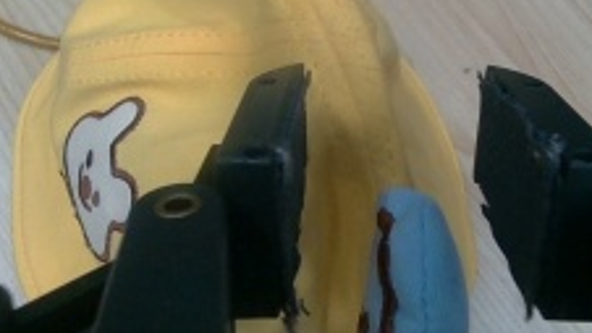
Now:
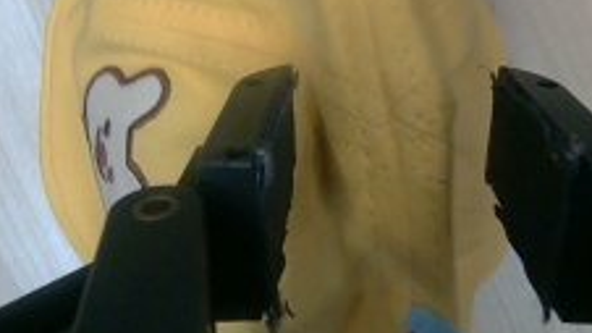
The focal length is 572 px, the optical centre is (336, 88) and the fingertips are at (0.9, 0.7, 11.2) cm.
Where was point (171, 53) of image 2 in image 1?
[144, 77]
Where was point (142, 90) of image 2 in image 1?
[120, 115]
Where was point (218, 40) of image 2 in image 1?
[184, 53]
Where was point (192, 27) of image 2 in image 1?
[160, 48]
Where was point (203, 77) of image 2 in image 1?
[174, 90]
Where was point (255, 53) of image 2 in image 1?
[217, 56]
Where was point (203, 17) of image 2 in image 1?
[168, 37]
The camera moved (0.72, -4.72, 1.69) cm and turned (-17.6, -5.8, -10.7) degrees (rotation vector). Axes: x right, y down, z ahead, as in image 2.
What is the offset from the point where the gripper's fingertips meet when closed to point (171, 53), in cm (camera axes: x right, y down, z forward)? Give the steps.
Match in image 1: (144, 77)
Lens distortion: small
Without the rotation = (144, 77) rotated by (17.6, 5.8, 10.7) degrees = (219, -134)
Parallax in y = -134 - 53 = -187 px
Pixels from centre = -134 - 88 = -222 px
Depth = (focal length * move down - pixels from centre * move ahead) / parallax = (572 * (-4.72) - (-222) * 1.69) / (-187) = (-2699.84 - (-375.18)) / (-187) = -2324.66 / (-187) = 12.4 cm
Right of the camera = (x - centre x) * depth / focal length = (171 - 336) * 12.4 / 572 = -3.6 cm
Down from the camera = (y - centre y) * depth / focal length = (53 - 88) * 12.4 / 572 = -0.8 cm
From the fingertips = (right, down, depth) - fingertips = (-3.6, -0.8, 12.4) - (0.9, 0.7, 11.2) = (-4.5, -1.5, 1.2) cm
Between the fingers? no
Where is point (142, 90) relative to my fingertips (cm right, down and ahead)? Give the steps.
Match in image 1: (120, 115)
Lens distortion: small
Without the rotation = (120, 115) rotated by (17.6, 5.8, 10.7) degrees = (192, -98)
Parallax in y = -98 - 90 = -188 px
Pixels from centre = -98 - 88 = -186 px
Depth = (focal length * move down - pixels from centre * move ahead) / parallax = (572 * (-4.72) - (-186) * 1.69) / (-188) = (-2699.84 - (-314.34)) / (-188) = -2385.5 / (-188) = 12.7 cm
Right of the camera = (x - centre x) * depth / focal length = (142 - 336) * 12.7 / 572 = -4.3 cm
Down from the camera = (y - centre y) * depth / focal length = (90 - 88) * 12.7 / 572 = 0.0 cm
From the fingertips = (right, down, depth) - fingertips = (-4.3, 0.0, 12.7) - (0.9, 0.7, 11.2) = (-5.2, -0.7, 1.5) cm
Between the fingers? no
